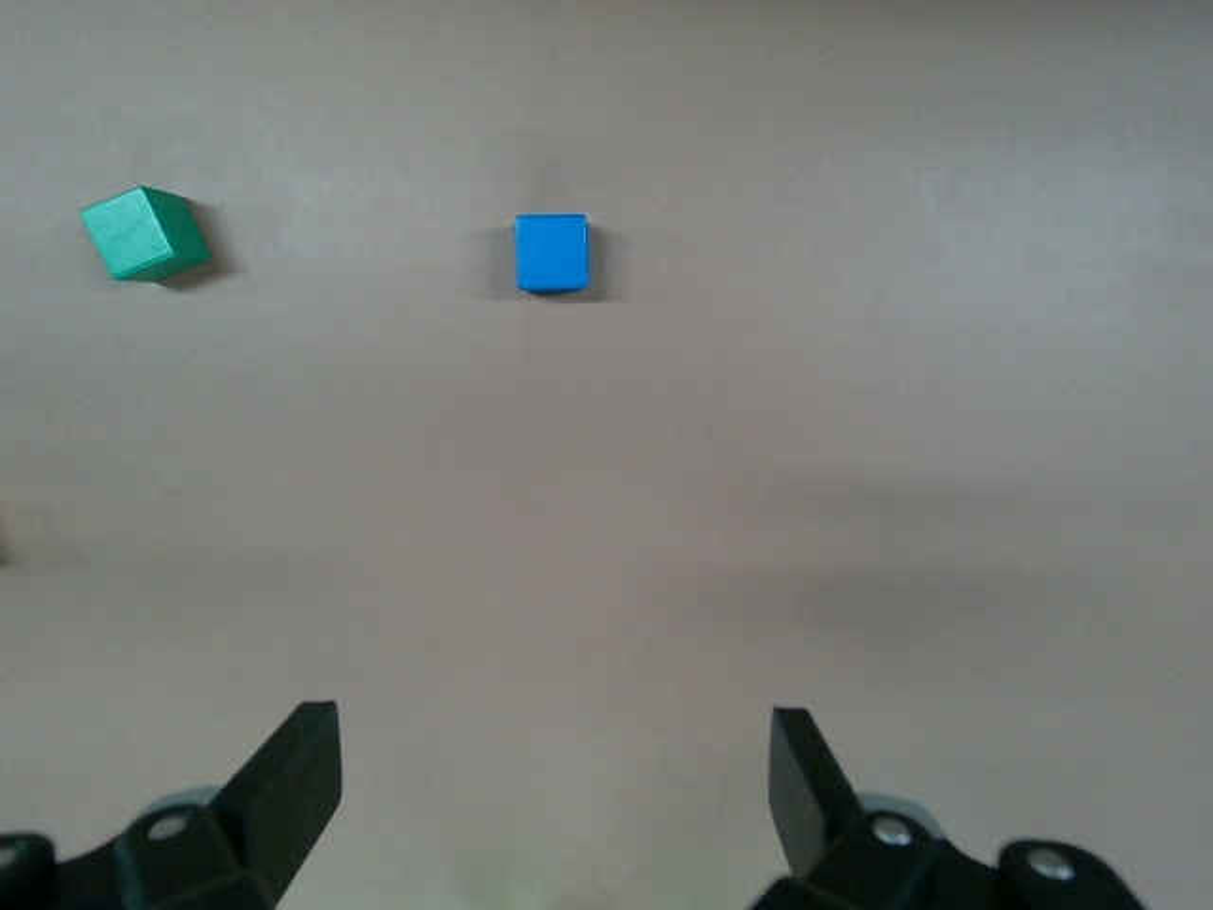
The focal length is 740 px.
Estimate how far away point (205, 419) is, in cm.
57.4
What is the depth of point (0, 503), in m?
0.584
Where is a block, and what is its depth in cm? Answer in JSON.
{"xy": [144, 232], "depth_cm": 49.8}
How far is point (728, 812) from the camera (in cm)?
65.3
